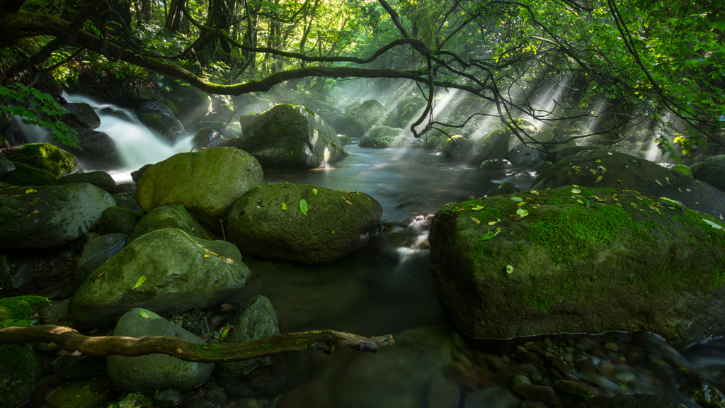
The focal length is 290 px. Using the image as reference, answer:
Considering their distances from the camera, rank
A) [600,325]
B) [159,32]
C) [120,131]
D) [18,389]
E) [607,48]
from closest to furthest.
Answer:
[18,389]
[600,325]
[607,48]
[159,32]
[120,131]

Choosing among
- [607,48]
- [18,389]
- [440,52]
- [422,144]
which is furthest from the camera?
[422,144]

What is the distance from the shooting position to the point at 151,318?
102 inches

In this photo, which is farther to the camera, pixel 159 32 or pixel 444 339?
pixel 159 32

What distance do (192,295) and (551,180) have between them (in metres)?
6.51

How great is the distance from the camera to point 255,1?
8508 mm

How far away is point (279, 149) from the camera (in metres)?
10.1

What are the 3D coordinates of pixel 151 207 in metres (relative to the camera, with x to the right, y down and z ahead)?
(-3.51, 0.05, 4.75)

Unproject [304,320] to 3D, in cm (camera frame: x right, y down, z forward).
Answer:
(-69, 137, 336)

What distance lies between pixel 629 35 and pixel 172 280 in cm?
435

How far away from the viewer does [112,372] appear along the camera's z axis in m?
2.29

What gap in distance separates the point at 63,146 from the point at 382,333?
1184 centimetres

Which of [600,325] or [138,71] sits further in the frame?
[138,71]

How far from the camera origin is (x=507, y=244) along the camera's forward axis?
9.28 ft

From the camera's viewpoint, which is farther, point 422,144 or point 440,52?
point 422,144

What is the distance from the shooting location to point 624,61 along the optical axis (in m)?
4.44

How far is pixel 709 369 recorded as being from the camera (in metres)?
2.63

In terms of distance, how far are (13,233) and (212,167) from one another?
2.48 meters

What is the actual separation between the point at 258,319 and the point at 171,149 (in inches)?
471

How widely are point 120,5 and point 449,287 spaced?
41.7ft

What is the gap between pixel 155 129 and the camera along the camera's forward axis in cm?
1196

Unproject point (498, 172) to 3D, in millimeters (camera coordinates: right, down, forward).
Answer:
(4882, -1135, 10273)

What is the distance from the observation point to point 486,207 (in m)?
3.38
